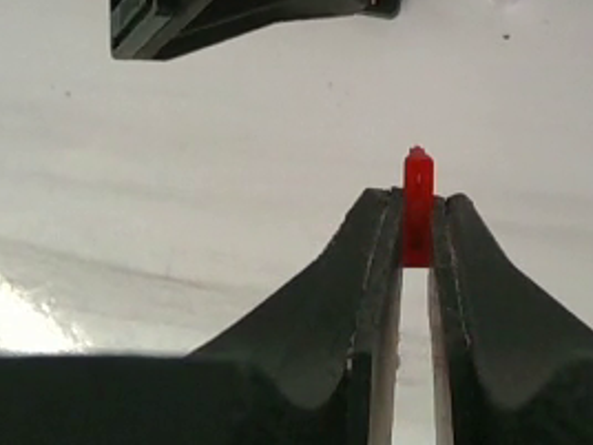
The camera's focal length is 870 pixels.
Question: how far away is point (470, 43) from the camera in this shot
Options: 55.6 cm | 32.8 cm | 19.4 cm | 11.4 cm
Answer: 32.8 cm

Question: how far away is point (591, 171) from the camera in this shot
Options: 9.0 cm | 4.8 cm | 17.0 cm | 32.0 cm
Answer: 32.0 cm

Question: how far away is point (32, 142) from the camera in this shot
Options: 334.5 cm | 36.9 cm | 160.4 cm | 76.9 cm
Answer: 36.9 cm

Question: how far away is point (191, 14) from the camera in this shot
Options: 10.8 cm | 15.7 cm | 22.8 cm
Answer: 22.8 cm

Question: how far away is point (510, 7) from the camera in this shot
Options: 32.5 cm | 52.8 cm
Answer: 32.5 cm

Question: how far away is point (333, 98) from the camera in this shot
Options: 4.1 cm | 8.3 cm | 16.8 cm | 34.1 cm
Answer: 34.1 cm

